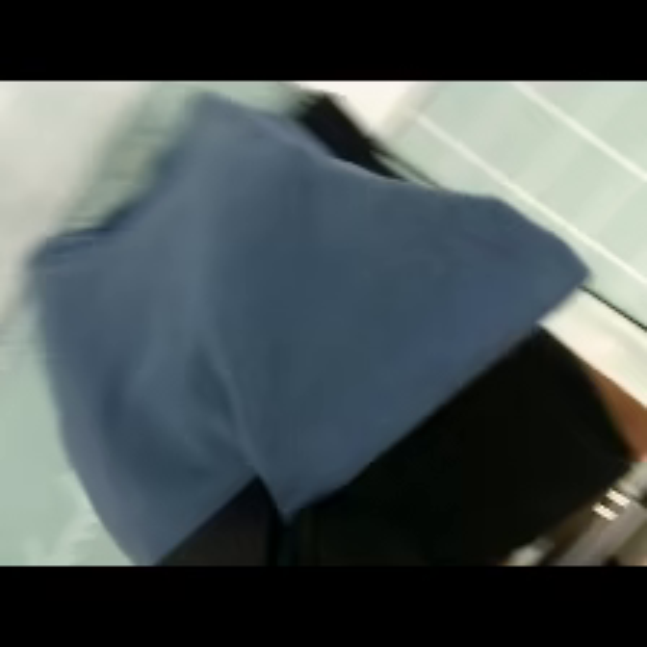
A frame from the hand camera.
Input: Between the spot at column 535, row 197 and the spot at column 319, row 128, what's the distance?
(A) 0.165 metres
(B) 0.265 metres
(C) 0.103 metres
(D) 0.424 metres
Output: (A) 0.165 metres
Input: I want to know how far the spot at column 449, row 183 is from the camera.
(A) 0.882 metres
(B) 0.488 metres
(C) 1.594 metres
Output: (B) 0.488 metres
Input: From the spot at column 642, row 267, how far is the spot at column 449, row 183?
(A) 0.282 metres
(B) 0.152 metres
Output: (B) 0.152 metres
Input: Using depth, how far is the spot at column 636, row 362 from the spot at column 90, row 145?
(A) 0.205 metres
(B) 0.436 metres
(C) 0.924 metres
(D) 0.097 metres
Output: (B) 0.436 metres
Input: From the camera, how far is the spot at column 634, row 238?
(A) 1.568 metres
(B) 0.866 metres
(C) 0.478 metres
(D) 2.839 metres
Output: (C) 0.478 metres
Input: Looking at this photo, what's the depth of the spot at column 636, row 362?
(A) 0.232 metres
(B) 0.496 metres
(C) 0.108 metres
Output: (B) 0.496 metres
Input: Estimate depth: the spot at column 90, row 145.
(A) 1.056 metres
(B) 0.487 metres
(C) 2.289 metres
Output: (B) 0.487 metres
